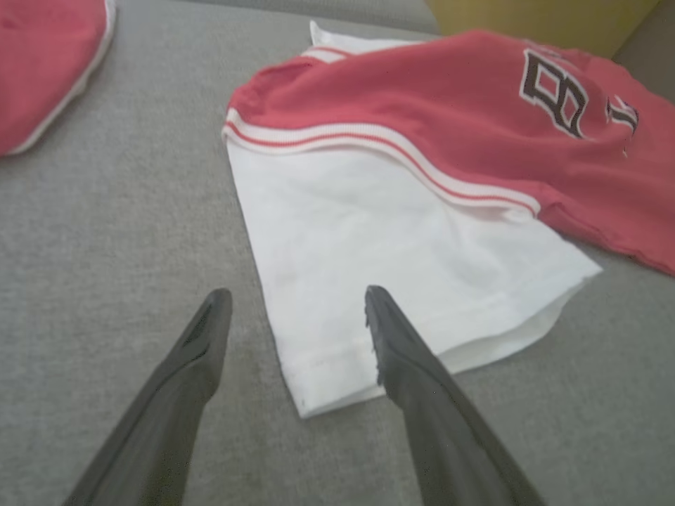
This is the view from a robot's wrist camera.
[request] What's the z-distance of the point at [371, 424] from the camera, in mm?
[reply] Around 110 mm
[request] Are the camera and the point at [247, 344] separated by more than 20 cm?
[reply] No
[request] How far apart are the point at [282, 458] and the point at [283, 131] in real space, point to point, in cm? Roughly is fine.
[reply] Around 14 cm
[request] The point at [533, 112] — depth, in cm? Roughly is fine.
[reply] Around 19 cm
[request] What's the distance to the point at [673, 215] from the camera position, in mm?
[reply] Around 228 mm
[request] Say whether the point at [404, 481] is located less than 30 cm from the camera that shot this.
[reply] Yes
